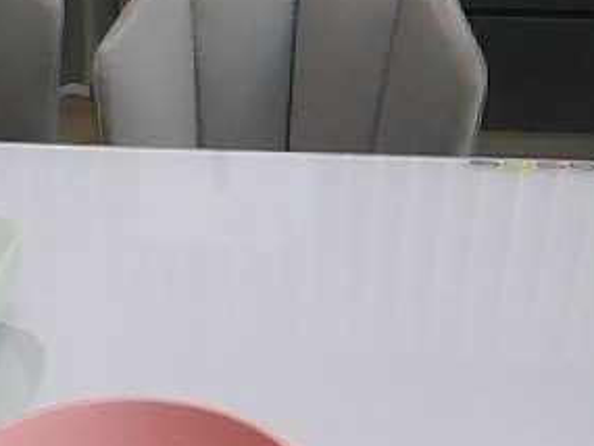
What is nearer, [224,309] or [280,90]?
[224,309]

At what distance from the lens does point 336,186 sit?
0.832 meters

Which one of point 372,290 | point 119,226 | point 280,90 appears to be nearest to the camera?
point 372,290

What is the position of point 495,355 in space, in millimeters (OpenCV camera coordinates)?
(108, 73, 569)

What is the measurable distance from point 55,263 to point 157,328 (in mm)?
117

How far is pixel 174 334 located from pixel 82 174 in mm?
300

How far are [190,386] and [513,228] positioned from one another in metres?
0.331

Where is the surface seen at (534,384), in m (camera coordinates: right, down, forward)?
(0.123, 0.084, 0.540)

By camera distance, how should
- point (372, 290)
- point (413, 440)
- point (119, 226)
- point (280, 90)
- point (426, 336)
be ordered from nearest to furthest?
point (413, 440) < point (426, 336) < point (372, 290) < point (119, 226) < point (280, 90)

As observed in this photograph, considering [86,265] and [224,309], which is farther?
[86,265]

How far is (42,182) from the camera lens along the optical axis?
2.651ft

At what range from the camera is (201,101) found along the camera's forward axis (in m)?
1.342

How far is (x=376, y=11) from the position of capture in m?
1.320

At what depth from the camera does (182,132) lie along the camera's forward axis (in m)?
1.324

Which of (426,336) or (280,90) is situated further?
(280,90)

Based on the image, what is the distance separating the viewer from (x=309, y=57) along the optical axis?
135.2 centimetres

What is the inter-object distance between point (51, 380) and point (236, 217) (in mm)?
270

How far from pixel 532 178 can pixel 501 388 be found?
371 millimetres

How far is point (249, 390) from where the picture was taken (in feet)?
1.689

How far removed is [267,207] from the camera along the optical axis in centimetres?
77.7

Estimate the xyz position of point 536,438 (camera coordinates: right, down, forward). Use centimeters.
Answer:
(11.3, 10.2, 48.9)

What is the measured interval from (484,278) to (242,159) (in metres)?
0.290

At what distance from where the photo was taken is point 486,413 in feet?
1.672
